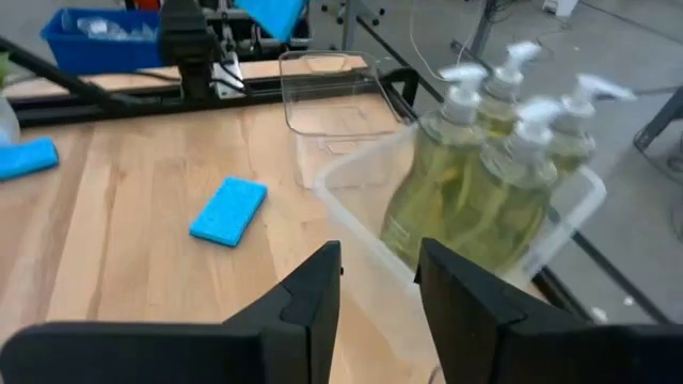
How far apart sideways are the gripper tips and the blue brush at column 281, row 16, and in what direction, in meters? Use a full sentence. The side-to-side move that centers the gripper on the blue brush at column 281, row 16 is 0.065 m left.
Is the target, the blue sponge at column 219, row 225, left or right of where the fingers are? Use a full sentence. In this image, the blue sponge at column 219, row 225 sits on the gripper's left.
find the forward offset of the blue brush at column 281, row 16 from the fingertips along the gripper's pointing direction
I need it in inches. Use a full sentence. Counting only the direction the gripper points, the blue brush at column 281, row 16 is ahead of the jaw tips by 9.4 in.
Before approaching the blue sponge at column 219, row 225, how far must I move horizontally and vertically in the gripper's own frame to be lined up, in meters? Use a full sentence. In the end effector's frame, pointing the fingers straight at the blue sponge at column 219, row 225 calls for a shift of 0.166 m left and 0.132 m down.
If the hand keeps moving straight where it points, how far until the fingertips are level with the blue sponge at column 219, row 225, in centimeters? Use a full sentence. Along where the gripper points, the separation between its tips and the blue sponge at column 219, row 225 is 29.4 cm.
